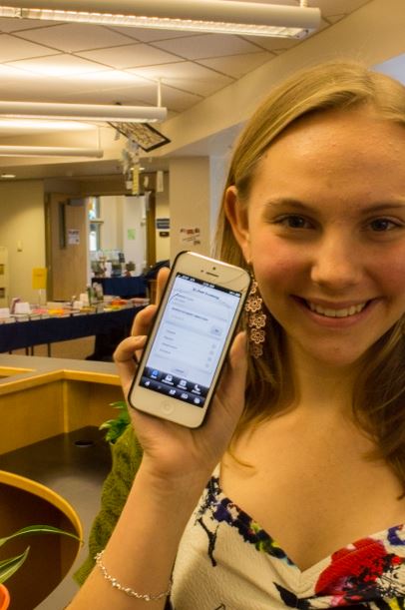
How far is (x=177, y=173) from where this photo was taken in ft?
27.7

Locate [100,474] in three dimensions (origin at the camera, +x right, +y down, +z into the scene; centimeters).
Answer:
(-35, 58, 219)

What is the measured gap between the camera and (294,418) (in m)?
1.00

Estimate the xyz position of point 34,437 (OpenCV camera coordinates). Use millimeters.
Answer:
(-693, 547, 2619)

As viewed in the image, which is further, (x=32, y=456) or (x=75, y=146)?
(x=75, y=146)

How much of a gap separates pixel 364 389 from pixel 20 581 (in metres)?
2.19

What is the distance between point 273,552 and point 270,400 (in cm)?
26

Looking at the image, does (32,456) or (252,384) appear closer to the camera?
(252,384)

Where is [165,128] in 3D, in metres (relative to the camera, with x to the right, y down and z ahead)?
(-0.47, -2.24, 8.05)

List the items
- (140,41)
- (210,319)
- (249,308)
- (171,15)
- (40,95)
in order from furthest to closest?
1. (40,95)
2. (140,41)
3. (171,15)
4. (249,308)
5. (210,319)

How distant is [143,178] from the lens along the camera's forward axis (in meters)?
11.1

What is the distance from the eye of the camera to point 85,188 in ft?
41.0

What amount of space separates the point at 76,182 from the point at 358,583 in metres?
12.2

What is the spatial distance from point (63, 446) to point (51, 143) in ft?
23.0

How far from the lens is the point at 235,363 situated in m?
0.83

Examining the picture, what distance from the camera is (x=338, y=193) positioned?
2.53 feet

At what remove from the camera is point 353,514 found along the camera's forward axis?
0.87 metres

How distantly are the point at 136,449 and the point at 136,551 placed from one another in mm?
240

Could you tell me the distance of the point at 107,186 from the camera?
12.3m

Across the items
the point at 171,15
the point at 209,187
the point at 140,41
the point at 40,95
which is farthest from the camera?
the point at 209,187

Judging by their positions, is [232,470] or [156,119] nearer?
[232,470]

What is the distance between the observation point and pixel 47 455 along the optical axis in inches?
96.2

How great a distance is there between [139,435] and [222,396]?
0.12m
